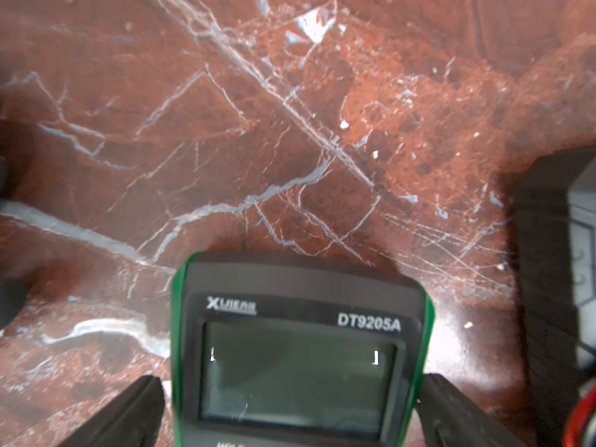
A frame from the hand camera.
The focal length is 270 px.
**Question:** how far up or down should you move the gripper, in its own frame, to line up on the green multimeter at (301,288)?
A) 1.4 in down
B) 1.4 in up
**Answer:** B

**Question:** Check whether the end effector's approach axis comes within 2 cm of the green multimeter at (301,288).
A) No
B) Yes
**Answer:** A

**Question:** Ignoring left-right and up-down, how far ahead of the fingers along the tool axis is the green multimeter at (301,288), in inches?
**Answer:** 0.2 in

